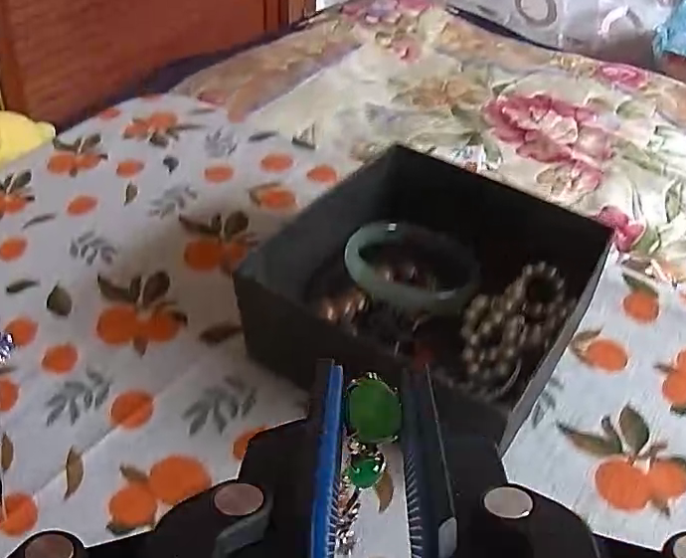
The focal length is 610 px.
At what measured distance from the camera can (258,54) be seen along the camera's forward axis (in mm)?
1124

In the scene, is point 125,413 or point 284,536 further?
point 125,413

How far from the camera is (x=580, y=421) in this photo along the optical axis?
25.8 cm

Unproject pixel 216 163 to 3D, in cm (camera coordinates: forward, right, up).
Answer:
(41.1, -8.8, 7.8)

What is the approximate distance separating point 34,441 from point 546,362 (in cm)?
22.1

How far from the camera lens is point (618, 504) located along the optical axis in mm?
225

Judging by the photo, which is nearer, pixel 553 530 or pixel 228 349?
pixel 553 530

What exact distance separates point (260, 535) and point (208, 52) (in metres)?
1.277

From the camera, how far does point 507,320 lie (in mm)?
271

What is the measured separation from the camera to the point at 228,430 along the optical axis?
0.258 m

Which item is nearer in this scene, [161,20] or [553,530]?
[553,530]

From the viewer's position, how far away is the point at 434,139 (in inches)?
39.06

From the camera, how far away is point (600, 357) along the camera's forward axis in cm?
28.5

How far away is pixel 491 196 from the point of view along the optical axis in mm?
299

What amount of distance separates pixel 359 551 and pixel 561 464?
0.305 ft

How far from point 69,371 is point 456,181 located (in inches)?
8.55

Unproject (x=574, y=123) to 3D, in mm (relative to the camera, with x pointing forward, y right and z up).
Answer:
(1067, 434, 287)
